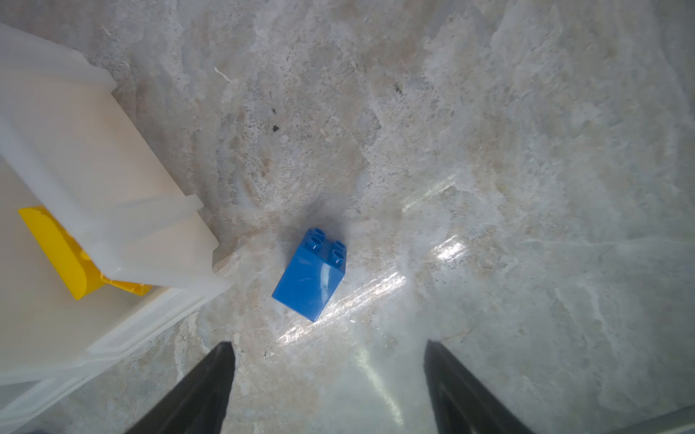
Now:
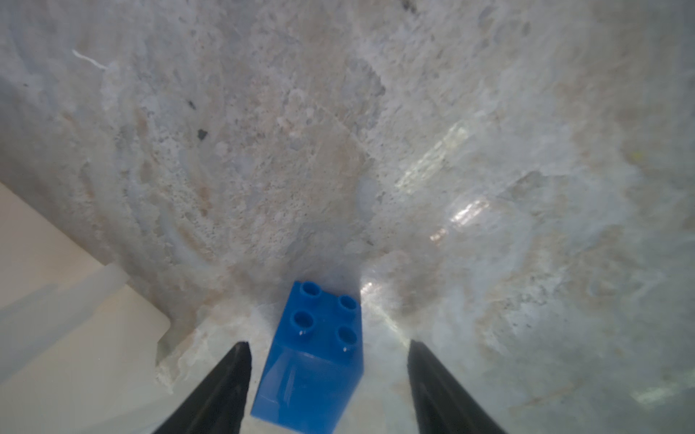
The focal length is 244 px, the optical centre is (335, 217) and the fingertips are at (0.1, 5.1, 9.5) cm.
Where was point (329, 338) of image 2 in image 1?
[328, 254]
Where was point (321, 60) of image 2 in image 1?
[350, 105]
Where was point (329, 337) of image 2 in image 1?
[328, 253]
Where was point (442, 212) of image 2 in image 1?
[402, 200]
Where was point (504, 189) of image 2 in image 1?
[436, 193]
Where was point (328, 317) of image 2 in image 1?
[328, 247]
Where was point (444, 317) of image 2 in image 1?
[396, 268]
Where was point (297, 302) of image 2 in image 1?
[311, 235]
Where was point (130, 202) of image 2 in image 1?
[218, 159]
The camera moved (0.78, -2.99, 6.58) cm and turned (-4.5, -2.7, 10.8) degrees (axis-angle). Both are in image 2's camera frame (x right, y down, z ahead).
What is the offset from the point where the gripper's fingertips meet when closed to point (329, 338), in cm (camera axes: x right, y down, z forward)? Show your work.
Match in image 1: (328, 254)
Lens distortion: small
Without the rotation = (328, 254) rotated by (4.5, 2.7, -10.8) degrees = (345, 234)
Disparity in y = 234 - 338 = -104 px
Pixels from centre = 234 - 217 = 17 px
Depth = (focal length × move down - pixels from centre × move ahead) / disparity = (244 × (-2.99) - 17 × 6.58) / (-104) = (-729.56 - 111.86) / (-104) = -841.42 / (-104) = 8.1 cm
Right of the camera ≈ -0.2 cm
Down from the camera ≈ 3.8 cm
Offset = (right, down, depth) - fingertips = (-0.2, 3.8, 8.1) - (0.1, 5.1, 9.5) = (-0.3, -1.3, -1.4) cm
Would closing now pinch that exact spot? maybe
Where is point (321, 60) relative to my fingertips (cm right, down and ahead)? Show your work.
Match in image 1: (350, 105)
Lens distortion: small, but non-square pixels can throw off triangulation
Depth ≈ 8.0 cm
Right of the camera ≈ -0.4 cm
Down from the camera ≈ -4.8 cm
Offset = (right, down, depth) - fingertips = (-0.4, -4.8, 8.0) - (0.1, 5.1, 9.5) = (-0.5, -9.9, -1.5) cm
Would closing now pinch that exact spot? no
